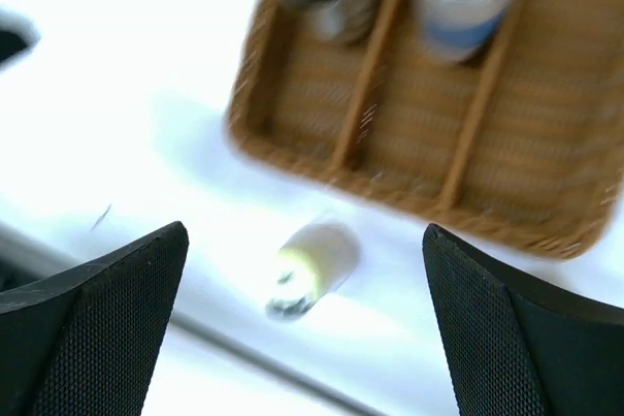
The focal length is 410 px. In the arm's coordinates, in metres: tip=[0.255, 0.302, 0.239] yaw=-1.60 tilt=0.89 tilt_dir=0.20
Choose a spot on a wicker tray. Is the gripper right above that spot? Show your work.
Wicker tray: pixel (506, 147)
Spot straight below the gripper: (373, 202)
Offset right in the picture ≈ 0.102 m
Offset up in the picture ≈ 0.044 m
Picture right, in the arm's axes = (cos(yaw), sin(yaw)) = (cos(-1.60), sin(-1.60)) = (-0.029, -1.000)
Picture up, in the arm's axes = (-sin(yaw), cos(yaw)) = (1.000, -0.029)
Move = offset right * picture right + offset up * picture up = 0.102 * (-0.029, -1.000) + 0.044 * (1.000, -0.029) = (0.041, -0.103) m
Target = tip + move = (0.255, 0.302) + (0.041, -0.103) = (0.296, 0.199) m
Distance to move = sqrt(0.041^2 + (-0.103)^2) = 0.111 m
Lined up (within 0.02 m)? 0.111 >= 0.02, so no
